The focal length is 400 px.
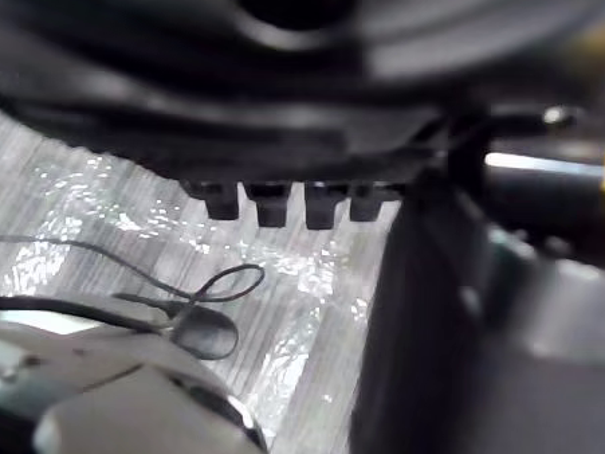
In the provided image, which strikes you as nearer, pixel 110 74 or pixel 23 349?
pixel 110 74

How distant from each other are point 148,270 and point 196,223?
105mm

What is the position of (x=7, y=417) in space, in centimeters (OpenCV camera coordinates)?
(-6.7, 4.3, 8.8)

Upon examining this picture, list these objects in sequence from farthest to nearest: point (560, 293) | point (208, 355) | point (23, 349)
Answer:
point (208, 355)
point (23, 349)
point (560, 293)

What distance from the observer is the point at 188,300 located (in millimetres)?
621

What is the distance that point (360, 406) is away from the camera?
7.0 cm

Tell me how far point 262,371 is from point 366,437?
0.589 metres

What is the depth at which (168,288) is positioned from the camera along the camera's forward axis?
0.628m

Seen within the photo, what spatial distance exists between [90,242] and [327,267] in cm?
37.5

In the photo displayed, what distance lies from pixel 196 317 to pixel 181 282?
64mm

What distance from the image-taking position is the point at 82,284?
0.609 m

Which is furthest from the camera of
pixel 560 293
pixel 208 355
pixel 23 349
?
pixel 208 355

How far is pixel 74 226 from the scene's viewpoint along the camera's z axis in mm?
611

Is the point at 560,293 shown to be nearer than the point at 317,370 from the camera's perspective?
Yes

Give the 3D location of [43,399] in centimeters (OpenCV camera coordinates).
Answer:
(-6.2, 4.1, 9.4)

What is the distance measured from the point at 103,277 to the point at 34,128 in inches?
24.63

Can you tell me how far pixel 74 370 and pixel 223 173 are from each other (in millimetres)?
85

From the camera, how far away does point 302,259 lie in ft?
2.144

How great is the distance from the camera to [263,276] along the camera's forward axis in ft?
2.098

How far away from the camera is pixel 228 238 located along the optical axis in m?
0.652

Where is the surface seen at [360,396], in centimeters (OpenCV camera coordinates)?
(1.0, 3.0, 7.1)

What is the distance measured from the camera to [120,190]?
62.5cm

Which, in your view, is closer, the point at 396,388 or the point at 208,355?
the point at 396,388
